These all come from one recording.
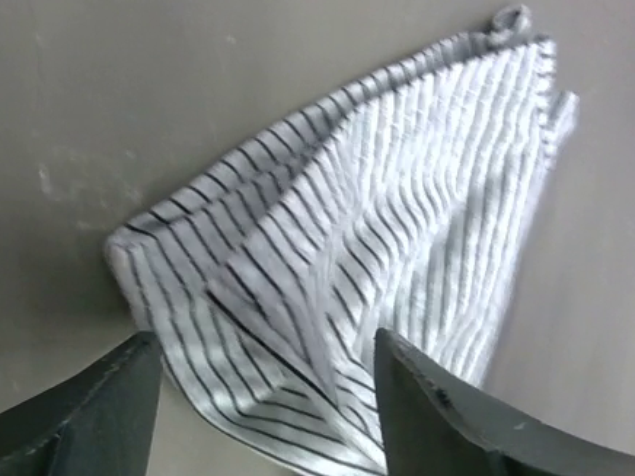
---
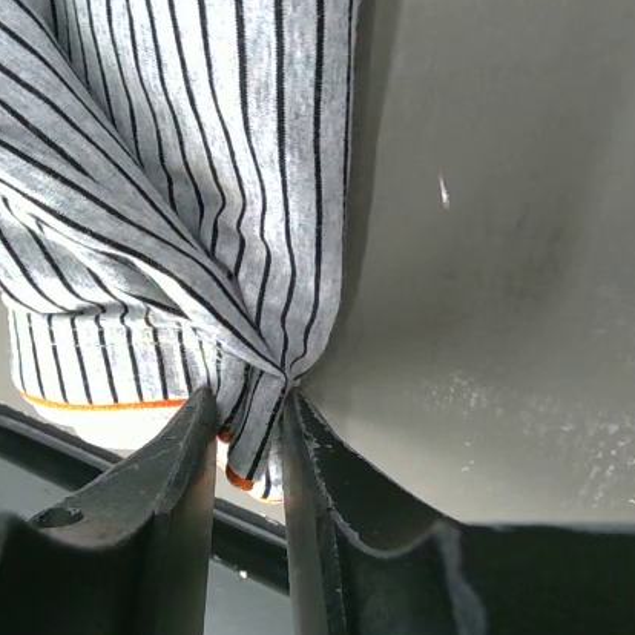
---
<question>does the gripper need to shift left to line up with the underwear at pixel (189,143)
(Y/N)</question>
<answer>Y</answer>
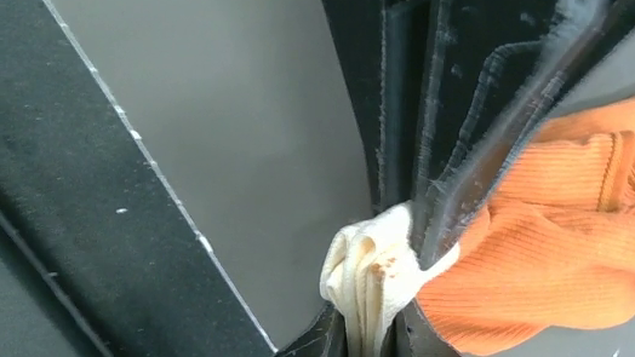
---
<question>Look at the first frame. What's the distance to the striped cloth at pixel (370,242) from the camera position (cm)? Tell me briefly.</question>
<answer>18.9 cm.</answer>
